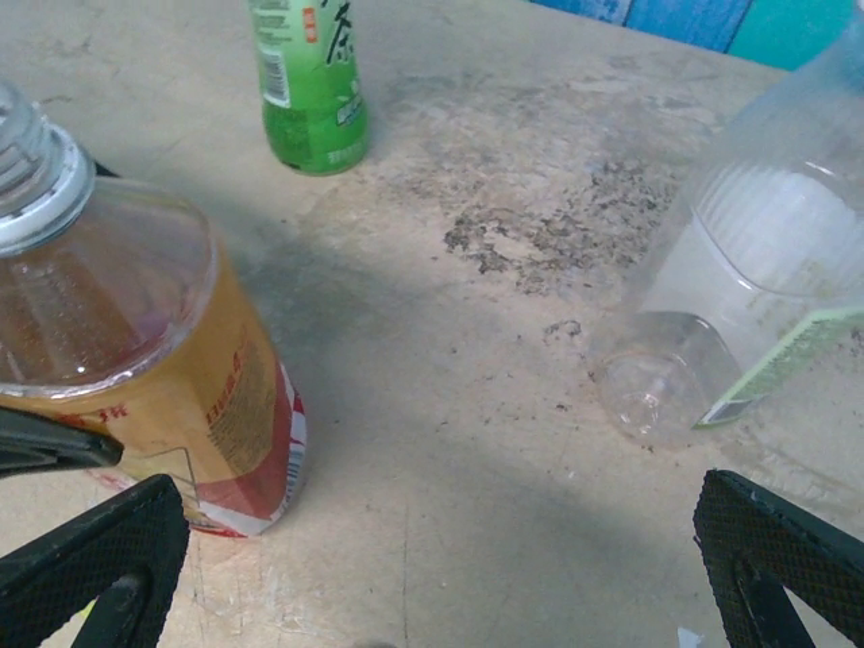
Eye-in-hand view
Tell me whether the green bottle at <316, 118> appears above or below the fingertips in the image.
Above.
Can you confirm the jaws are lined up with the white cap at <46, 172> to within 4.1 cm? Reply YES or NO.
NO
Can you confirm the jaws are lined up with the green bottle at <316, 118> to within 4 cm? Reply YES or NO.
NO
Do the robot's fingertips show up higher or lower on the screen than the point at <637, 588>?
Higher.
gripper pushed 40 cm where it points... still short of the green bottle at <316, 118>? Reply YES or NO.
NO
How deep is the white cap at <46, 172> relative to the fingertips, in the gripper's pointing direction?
Approx. 2.9 cm.
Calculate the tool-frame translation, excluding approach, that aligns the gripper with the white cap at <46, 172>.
Left: 7.4 cm, up: 5.3 cm.
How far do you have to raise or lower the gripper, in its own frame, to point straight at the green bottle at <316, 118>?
Up: 3.4 cm.
